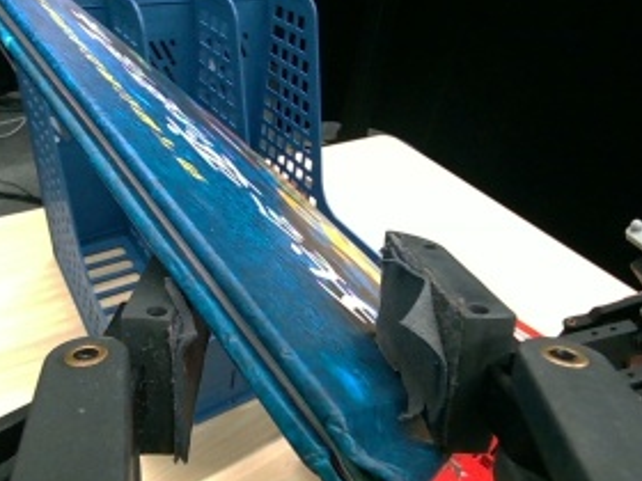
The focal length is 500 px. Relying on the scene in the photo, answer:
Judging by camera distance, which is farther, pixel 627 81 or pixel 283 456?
pixel 627 81

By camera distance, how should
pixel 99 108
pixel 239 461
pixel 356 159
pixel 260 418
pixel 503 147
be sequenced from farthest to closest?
pixel 503 147 > pixel 356 159 > pixel 260 418 > pixel 239 461 > pixel 99 108

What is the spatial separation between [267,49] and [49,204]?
0.27m

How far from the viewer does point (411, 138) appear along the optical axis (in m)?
1.84

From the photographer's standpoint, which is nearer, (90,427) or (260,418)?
(90,427)

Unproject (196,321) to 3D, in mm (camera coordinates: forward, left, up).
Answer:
(88, 23, -15)

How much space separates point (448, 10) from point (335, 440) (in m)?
1.68

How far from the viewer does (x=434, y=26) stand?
63.49 inches

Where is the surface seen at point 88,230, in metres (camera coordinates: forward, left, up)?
(0.532, 0.262, 0.012)

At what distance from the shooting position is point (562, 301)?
0.61m

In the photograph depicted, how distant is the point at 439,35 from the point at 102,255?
1.40 meters

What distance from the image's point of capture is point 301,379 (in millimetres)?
79

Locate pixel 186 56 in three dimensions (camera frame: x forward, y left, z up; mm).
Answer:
(482, 133, 183)

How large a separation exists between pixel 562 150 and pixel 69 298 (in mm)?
1294

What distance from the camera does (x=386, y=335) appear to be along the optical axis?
9.6 cm

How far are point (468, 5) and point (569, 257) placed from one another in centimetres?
107.1

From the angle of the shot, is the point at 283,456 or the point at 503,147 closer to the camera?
the point at 283,456

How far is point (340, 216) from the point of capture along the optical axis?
669 millimetres

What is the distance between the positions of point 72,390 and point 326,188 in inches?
26.26

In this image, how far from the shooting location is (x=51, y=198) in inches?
16.76

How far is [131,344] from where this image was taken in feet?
0.25

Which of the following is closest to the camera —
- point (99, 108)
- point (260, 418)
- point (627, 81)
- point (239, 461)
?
point (99, 108)

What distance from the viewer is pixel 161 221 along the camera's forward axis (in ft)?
0.33
